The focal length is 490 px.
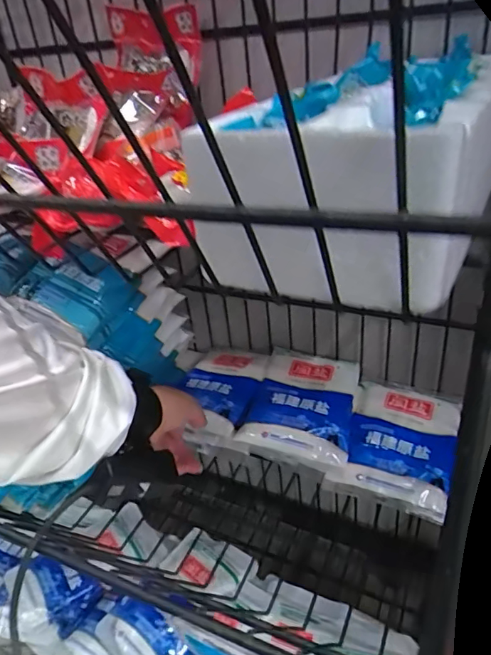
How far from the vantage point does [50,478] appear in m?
0.339

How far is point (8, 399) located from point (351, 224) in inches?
8.88

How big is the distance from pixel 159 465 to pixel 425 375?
33.1 cm

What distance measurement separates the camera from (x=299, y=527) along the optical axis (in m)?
0.776

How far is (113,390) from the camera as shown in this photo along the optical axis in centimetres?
37.0

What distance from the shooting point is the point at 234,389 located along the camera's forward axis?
58.3 cm

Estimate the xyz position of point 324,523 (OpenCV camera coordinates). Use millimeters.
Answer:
(123, 306, 763)

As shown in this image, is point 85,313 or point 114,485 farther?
point 85,313

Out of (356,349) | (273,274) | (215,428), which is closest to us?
(273,274)

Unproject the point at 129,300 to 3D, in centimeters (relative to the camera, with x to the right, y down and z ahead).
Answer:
(-12.2, -2.8, 51.1)

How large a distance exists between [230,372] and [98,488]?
28.0cm

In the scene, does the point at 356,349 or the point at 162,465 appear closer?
the point at 162,465

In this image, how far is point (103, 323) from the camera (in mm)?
494

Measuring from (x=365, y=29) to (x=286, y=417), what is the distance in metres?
0.376

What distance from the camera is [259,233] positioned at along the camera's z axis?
0.622 ft

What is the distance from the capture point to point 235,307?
25.44 inches

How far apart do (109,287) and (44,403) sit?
209mm

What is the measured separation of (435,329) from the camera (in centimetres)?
53.6

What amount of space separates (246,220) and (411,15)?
334 mm

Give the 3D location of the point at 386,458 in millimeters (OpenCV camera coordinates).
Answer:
(144, 133, 497)

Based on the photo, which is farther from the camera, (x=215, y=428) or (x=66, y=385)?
(x=215, y=428)

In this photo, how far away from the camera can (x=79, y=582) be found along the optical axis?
58.1 cm

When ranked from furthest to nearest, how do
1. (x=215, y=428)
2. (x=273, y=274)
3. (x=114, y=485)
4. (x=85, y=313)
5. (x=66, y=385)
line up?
(x=215, y=428), (x=85, y=313), (x=114, y=485), (x=66, y=385), (x=273, y=274)
